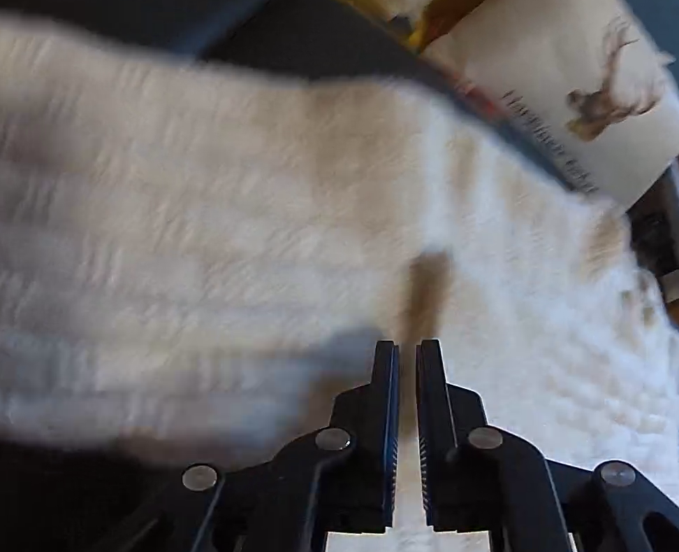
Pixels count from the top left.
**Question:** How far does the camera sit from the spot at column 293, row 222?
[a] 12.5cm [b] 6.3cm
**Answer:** a

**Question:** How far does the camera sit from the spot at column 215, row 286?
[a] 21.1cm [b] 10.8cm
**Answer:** b

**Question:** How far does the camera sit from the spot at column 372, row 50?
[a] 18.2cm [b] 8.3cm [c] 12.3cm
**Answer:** a

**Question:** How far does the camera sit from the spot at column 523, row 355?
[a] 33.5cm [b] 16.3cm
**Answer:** b

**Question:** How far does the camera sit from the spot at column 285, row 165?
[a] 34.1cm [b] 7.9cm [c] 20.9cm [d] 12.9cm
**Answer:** d

